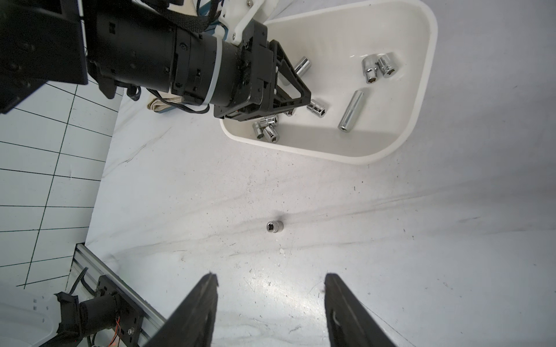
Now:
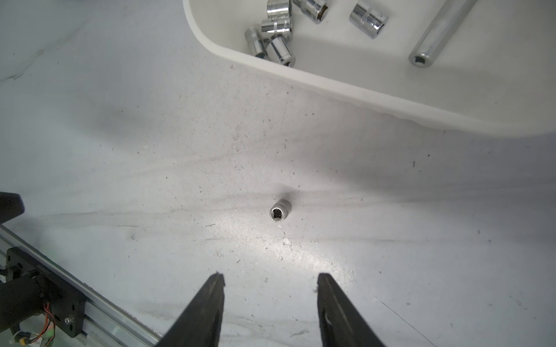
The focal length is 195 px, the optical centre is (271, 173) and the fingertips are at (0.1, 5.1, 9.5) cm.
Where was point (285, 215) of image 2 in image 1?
[277, 229]
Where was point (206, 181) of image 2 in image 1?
[231, 213]
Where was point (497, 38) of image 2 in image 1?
[383, 113]
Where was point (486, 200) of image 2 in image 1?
[404, 208]
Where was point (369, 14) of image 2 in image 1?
[314, 107]
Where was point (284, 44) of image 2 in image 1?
[272, 128]
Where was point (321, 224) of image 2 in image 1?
[303, 235]
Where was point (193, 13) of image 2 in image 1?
[223, 120]
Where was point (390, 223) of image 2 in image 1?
[346, 230]
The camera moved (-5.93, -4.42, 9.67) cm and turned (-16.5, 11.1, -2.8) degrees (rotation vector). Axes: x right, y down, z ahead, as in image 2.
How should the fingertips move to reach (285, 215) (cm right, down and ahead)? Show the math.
Same point in image 1: (277, 229)
Lens distortion: small
Corrected for the turn = (277, 229) rotated by (16.5, -11.1, 2.8) degrees = (238, 171)
Disparity in x = 238 - 285 = -47 px
Pixels from centre = 238 - 271 = -33 px
Depth = (focal length · move right - pixels from centre · move ahead) / disparity = (195 · (-5.93) - (-33) · 9.67) / (-47) = (-1156.35 - (-319.11)) / (-47) = -837.24 / (-47) = 17.8 cm
Right of the camera ≈ 1.3 cm
Down from the camera ≈ 3.6 cm
Offset = (right, down, depth) - fingertips = (1.3, 3.6, 17.8) - (0.1, 5.1, 9.5) = (1.2, -1.5, 8.3) cm
Between the fingers? no
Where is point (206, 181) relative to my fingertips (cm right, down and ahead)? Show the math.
Same point in image 1: (231, 213)
Lens distortion: small, but non-square pixels can throw off triangulation
Depth by eye ≈ 22.1 cm
Right of the camera = (x - centre x) · depth / focal length = (206 - 271) · 22.1 / 195 = -7.4 cm
Down from the camera = (y - centre y) · depth / focal length = (181 - 173) · 22.1 / 195 = 0.9 cm
Offset = (right, down, depth) - fingertips = (-7.4, 0.9, 22.1) - (0.1, 5.1, 9.5) = (-7.5, -4.2, 12.6) cm
Between the fingers? no
